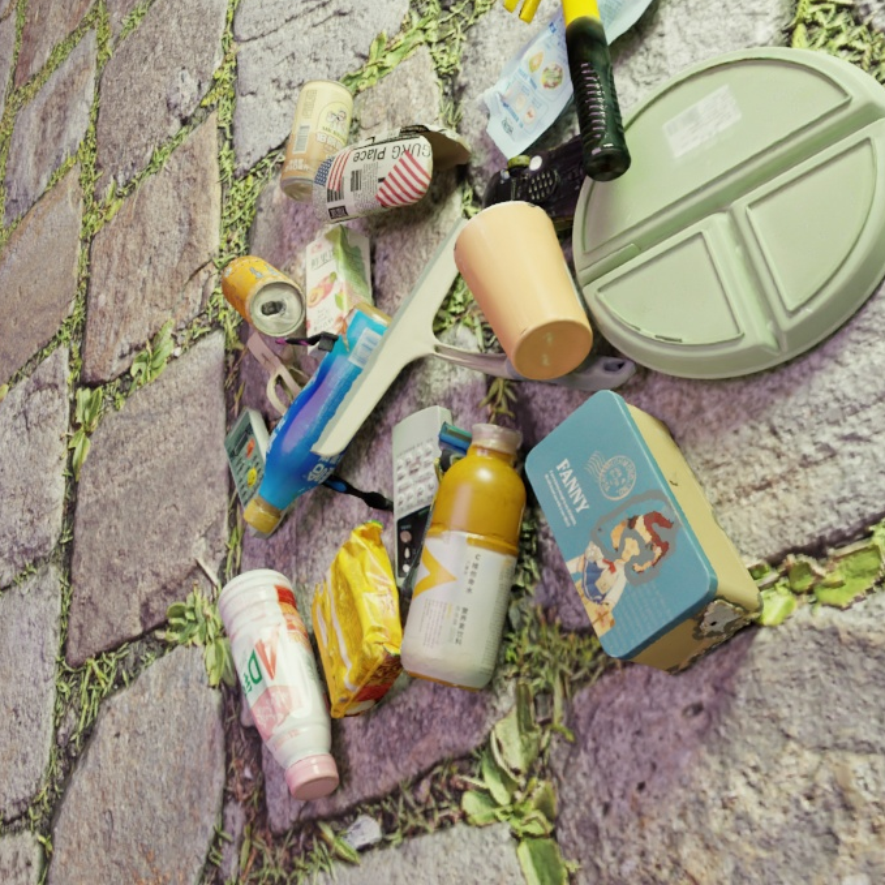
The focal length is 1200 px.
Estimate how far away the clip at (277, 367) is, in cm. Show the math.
Opposite edges: (248, 334), (291, 404)
Real size across the line of sight ≈ 7.9 cm
Apparent size = √((291 - 248)² + (404 - 334)²) = 82 px
Depth = focal length · real size / apparent size = 1200 · 7.9 / 82 = 115.6 cm
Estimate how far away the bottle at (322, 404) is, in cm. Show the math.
Opposite edges: (357, 306), (271, 534)
Real size across the line of sight ≈ 21.3 cm
Apparent size = √((357 - 271)² + (534 - 306)²) = 244 px
Depth = focal length · real size / apparent size = 1200 · 21.3 / 244 = 104.8 cm
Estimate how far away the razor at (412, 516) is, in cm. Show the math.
Opposite edges: (469, 434), (402, 603)
Real size across the line of sight ≈ 13.9 cm
Apparent size = √((469 - 402)² + (603 - 434)²) = 182 px
Depth = focal length · real size / apparent size = 1200 · 13.9 / 182 = 91.6 cm
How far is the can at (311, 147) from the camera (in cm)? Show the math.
Opposite edges: (332, 80), (301, 201)
Real size across the line of sight ≈ 12.7 cm
Apparent size = √((332 - 301)² + (201 - 80)²) = 125 px
Depth = focal length · real size / apparent size = 1200 · 12.7 / 125 = 121.9 cm
